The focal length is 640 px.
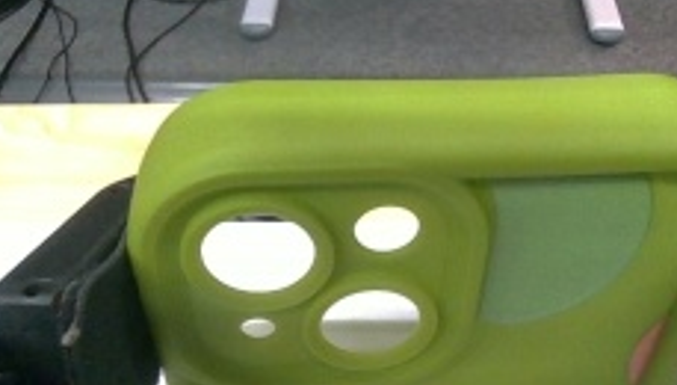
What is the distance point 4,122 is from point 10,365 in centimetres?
34.1

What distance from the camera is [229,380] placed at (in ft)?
0.28

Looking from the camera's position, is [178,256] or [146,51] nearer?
[178,256]

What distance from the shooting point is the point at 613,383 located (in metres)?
0.09

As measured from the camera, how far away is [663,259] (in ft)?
0.25

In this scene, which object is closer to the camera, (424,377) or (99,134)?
(424,377)

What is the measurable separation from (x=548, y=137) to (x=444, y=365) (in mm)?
34

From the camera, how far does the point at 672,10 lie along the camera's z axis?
1.44 meters

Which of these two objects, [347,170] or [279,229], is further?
[279,229]

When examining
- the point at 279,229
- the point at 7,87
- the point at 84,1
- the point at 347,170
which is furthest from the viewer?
the point at 84,1

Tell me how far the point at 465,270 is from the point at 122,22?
153.5 cm

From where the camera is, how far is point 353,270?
7.7 centimetres

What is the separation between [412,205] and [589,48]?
143.9 centimetres

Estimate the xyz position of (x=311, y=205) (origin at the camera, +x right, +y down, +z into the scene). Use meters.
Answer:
(-0.003, 0.001, 0.072)

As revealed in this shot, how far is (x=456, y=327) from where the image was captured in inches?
3.16

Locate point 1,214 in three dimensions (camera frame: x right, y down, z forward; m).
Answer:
(-0.166, 0.011, 0.324)

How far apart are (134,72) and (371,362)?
1.38m

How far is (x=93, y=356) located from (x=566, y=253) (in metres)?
0.06

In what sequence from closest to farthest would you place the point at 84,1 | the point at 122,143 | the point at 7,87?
the point at 122,143 → the point at 7,87 → the point at 84,1

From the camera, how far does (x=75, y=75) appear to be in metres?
1.37

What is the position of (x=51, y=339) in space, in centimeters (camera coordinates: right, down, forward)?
(-2.9, 1.5, 6.6)

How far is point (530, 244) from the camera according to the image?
0.07 m

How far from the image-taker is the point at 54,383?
68 millimetres
